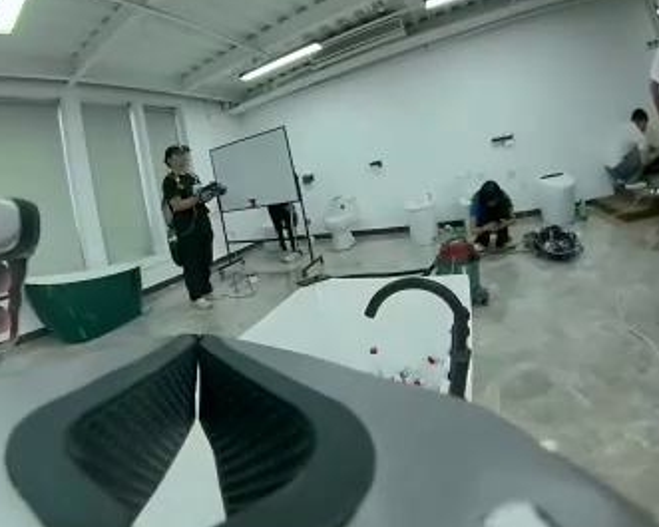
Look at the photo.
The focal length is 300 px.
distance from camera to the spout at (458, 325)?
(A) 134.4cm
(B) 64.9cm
(B)
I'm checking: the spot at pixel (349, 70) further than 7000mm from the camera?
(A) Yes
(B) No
(B)
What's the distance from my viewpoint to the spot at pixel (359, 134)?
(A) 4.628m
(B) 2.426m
(A)
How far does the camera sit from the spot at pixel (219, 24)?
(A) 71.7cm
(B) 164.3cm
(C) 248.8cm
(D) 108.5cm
(C)
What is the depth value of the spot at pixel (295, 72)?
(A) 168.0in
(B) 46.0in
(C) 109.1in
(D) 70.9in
(A)
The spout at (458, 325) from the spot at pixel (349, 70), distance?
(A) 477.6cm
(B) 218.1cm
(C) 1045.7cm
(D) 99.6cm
(A)
